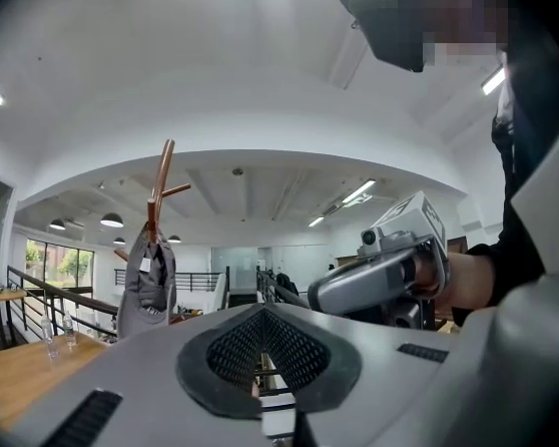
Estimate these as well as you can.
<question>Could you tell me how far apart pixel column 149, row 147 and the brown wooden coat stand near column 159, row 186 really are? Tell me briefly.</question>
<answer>It's about 45.0 inches.</answer>
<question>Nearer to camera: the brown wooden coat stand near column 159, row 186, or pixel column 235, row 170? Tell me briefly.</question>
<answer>The brown wooden coat stand near column 159, row 186 is nearer the lens.</answer>
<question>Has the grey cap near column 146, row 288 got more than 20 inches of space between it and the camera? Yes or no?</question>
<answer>No.</answer>
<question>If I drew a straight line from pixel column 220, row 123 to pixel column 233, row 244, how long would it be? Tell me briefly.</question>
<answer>About 231.6 inches.</answer>
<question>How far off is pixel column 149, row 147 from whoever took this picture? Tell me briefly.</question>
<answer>Roughly 38.0 inches.</answer>
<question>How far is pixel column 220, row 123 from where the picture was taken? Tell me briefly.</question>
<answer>45.3 inches or so.</answer>
